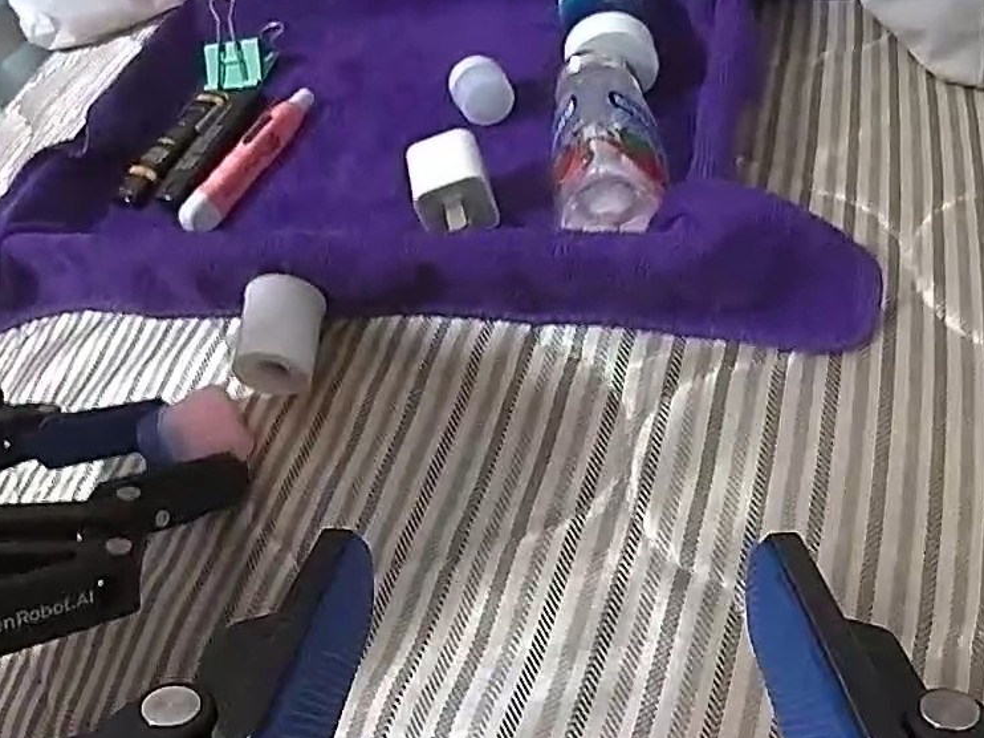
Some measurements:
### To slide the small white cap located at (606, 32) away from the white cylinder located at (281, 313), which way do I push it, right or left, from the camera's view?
Right

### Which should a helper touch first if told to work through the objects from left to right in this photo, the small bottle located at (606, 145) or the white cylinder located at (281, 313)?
The white cylinder

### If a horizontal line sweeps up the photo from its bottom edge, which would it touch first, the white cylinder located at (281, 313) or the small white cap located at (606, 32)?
The white cylinder

